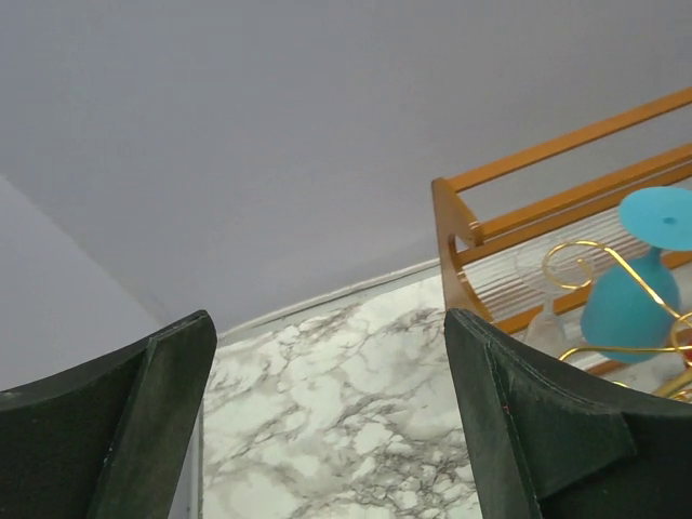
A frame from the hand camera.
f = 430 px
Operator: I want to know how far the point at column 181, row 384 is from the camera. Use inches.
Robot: 5 inches
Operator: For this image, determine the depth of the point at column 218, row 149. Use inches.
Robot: 23 inches
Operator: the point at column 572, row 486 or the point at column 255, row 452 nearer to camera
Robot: The point at column 572, row 486
